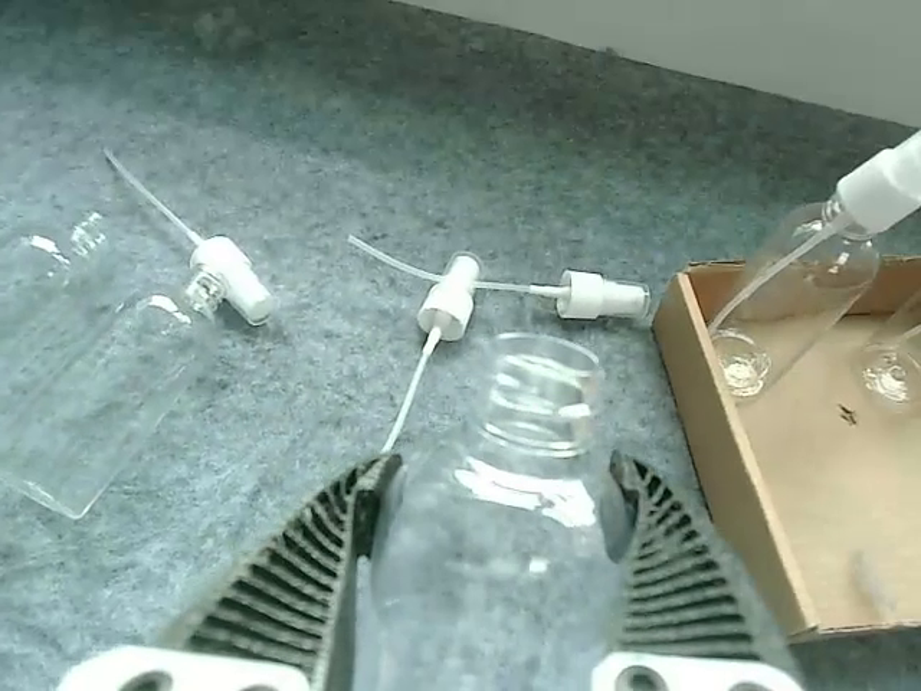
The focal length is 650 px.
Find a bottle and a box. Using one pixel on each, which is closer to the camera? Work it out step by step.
Bottle: pixel (803, 279), depth ≈ 24.7 cm
Box: pixel (810, 471), depth ≈ 29.0 cm
Depths: 24.7 < 29.0
Closer to the camera: bottle
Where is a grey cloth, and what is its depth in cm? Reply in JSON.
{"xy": [292, 125], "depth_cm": 38.0}
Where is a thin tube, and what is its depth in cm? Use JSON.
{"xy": [133, 180], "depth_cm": 34.1}
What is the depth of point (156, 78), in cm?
39.1
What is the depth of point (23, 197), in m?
0.332
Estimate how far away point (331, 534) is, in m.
0.099
